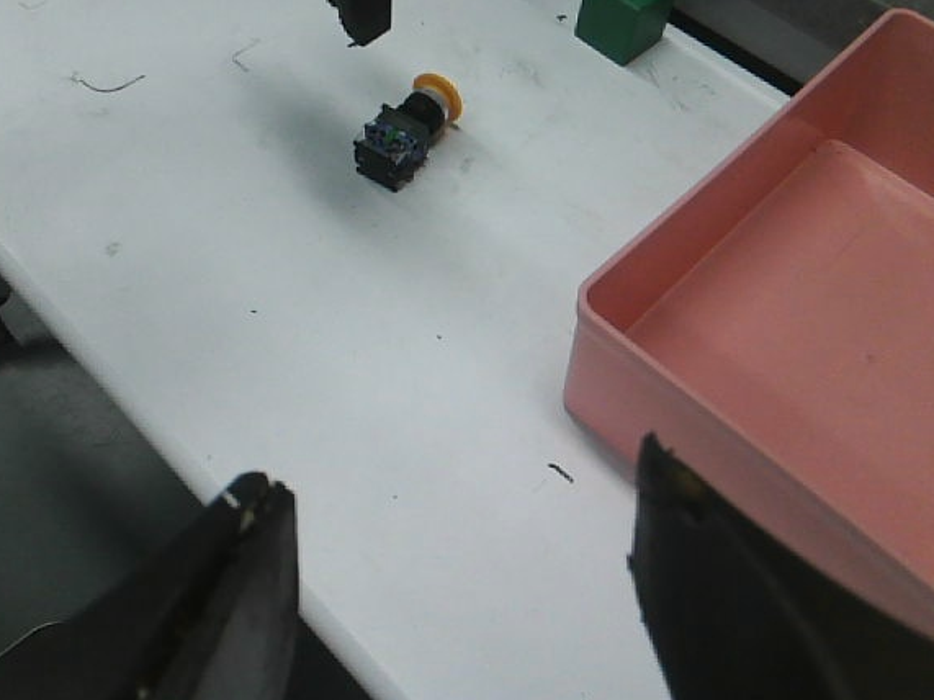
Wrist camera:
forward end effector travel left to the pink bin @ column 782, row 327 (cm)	34.1
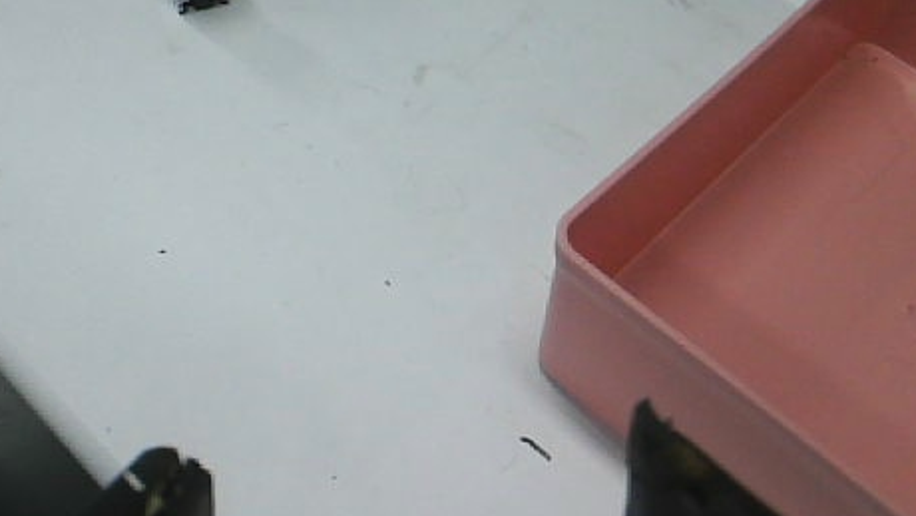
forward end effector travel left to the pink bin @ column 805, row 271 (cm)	34.3
